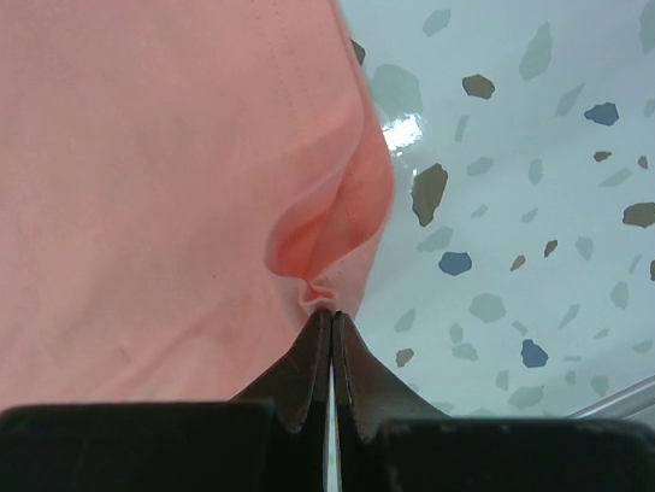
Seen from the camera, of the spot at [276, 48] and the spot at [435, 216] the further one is the spot at [435, 216].
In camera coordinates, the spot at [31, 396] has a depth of 20.9 cm.
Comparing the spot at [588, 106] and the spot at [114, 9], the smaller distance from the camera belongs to the spot at [114, 9].
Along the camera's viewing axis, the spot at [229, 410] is 3.4 cm out.
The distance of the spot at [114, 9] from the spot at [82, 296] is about 10.9 cm.
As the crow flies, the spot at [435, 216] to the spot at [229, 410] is 18.1 cm.
